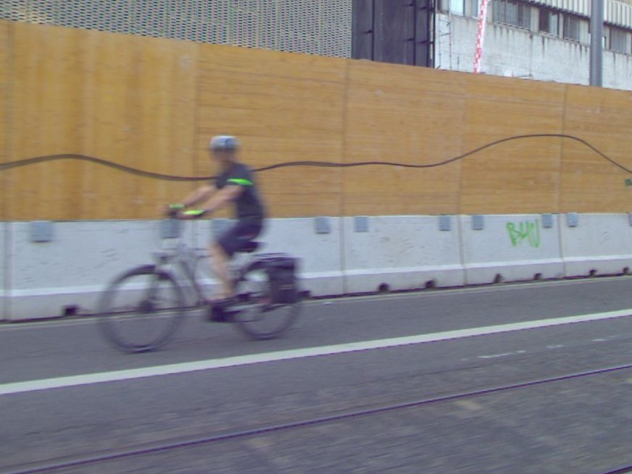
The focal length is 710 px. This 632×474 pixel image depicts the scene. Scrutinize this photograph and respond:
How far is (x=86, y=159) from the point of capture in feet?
25.9

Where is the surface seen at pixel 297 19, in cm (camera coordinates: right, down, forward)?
(-73, -814, 2727)

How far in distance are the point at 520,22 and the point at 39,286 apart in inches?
1349

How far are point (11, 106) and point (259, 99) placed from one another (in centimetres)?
279

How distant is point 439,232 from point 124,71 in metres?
4.82

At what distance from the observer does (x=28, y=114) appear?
7570mm

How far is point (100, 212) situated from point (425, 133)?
4.52 m

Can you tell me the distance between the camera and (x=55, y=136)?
25.4 ft

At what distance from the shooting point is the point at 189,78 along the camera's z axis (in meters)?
8.30

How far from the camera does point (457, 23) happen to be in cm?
3323

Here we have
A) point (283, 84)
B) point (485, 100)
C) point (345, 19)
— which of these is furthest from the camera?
point (345, 19)

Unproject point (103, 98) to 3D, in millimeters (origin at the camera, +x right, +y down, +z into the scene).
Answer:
(-2330, -1465, 7874)

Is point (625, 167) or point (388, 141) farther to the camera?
point (625, 167)

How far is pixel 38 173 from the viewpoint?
7.69 metres

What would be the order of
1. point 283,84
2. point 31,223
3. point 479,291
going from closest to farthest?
point 31,223, point 283,84, point 479,291

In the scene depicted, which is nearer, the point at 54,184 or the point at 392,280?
the point at 54,184

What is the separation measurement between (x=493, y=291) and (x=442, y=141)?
216cm

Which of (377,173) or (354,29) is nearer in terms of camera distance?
(377,173)

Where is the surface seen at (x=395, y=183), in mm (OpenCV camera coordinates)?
(1116, -722, 9868)

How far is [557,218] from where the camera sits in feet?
37.1

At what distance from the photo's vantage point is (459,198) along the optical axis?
10415 mm

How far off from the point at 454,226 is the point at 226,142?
12.0ft

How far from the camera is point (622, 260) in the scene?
11.9 metres
